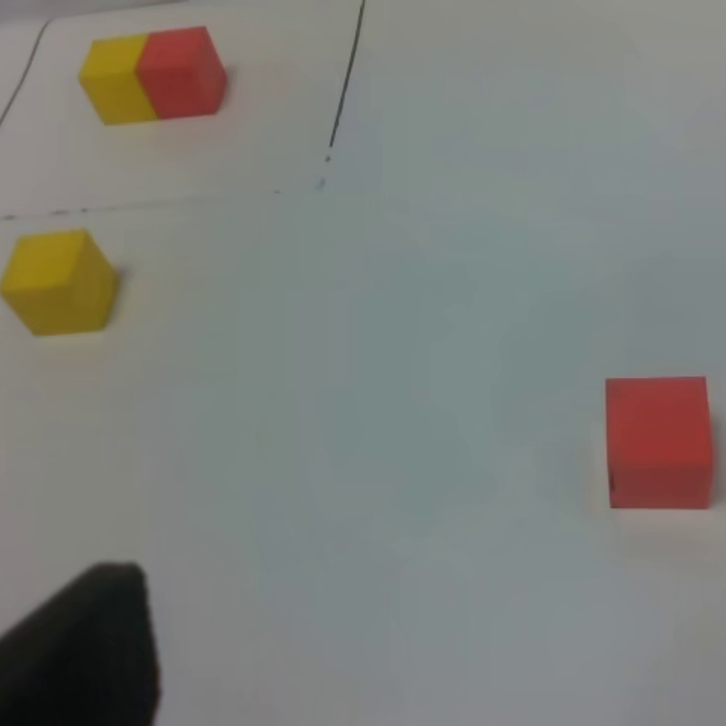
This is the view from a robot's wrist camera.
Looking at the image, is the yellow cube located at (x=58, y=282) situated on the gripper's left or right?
left
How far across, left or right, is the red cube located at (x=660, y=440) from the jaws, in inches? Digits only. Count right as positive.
+4
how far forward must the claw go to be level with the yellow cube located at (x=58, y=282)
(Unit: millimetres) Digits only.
346
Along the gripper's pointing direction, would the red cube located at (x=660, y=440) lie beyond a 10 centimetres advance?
Yes
